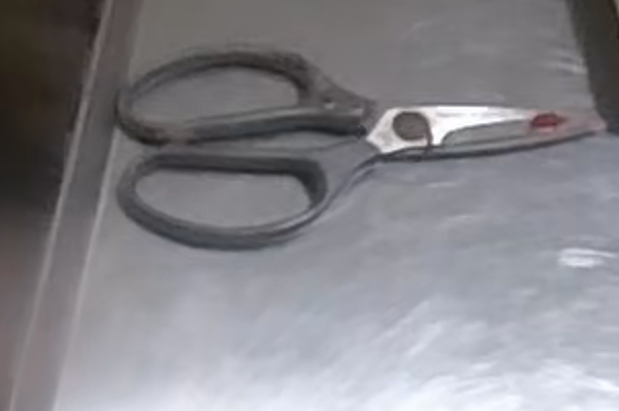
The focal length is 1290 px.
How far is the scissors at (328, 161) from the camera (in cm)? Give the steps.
Edges: (118, 130), (598, 130)
Physical size across the view ≈ 20.6 cm
Size in pixels = 598 - 118 = 480 px
Depth = focal length × physical size / size in pixels = 1290 × 20.6 / 480 = 55.4 cm
